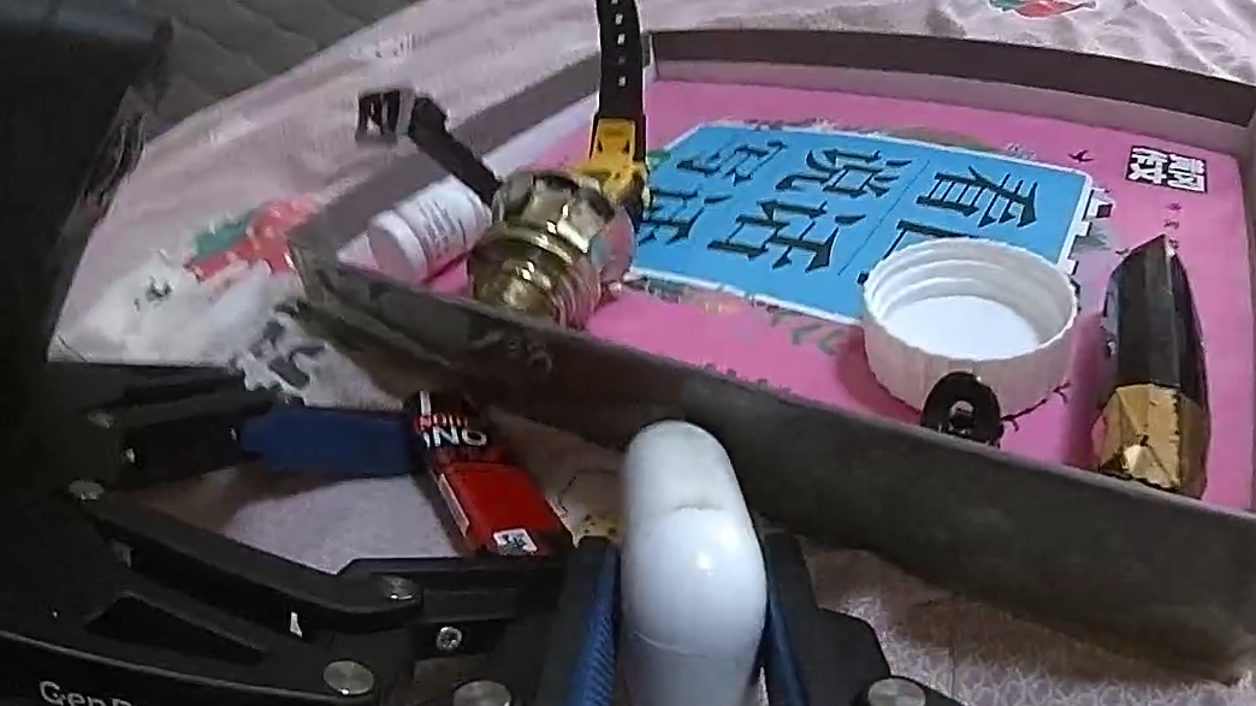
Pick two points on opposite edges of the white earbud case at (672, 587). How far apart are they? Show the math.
Real span ≈ 2.1 cm
Opposite edges: (620, 587), (766, 587)
Apparent span = 766 - 620 = 146 px
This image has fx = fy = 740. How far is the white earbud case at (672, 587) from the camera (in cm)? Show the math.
Depth = focal length * real span / apparent span = 740 * 2.1 / 146 = 10.6 cm
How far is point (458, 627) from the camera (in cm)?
12.0
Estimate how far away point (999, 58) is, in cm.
27.2
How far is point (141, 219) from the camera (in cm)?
36.0
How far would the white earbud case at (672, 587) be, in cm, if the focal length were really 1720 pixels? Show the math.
Depth = focal length * real span / apparent span = 1720 * 2.1 / 146 = 24.7 cm
